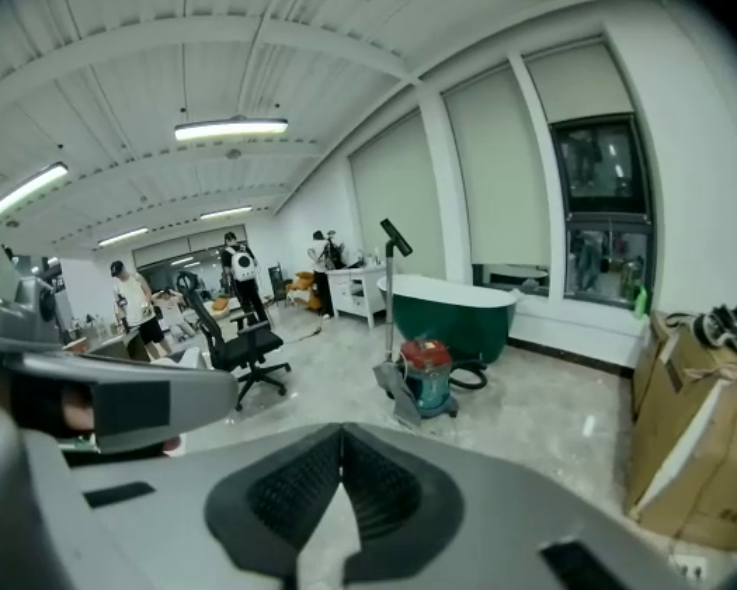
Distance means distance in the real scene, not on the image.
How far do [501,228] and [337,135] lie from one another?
99.49 inches

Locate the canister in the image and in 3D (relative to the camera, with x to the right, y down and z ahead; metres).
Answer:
[427, 371], at (0.312, 0.392, 1.048)

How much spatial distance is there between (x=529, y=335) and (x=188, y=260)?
6.859 metres

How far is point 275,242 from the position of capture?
18.483 ft

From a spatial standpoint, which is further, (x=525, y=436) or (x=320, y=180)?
(x=320, y=180)

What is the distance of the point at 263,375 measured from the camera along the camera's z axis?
5.120 ft

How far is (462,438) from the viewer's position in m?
0.937

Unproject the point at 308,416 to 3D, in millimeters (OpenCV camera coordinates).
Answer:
(-398, 821, 1255)

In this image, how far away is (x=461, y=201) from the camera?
1975 mm

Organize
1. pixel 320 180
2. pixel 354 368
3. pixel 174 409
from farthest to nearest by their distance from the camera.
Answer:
1. pixel 320 180
2. pixel 354 368
3. pixel 174 409

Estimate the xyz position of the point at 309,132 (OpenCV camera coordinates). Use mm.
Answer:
(-796, -2395, 2661)

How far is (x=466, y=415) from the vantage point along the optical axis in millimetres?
1098

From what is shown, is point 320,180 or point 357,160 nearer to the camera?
point 357,160

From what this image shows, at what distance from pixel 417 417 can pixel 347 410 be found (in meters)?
0.513

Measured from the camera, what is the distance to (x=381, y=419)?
3.859 ft

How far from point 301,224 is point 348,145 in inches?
91.93

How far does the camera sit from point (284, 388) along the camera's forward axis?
59.33 inches

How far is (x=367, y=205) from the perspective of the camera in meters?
3.151
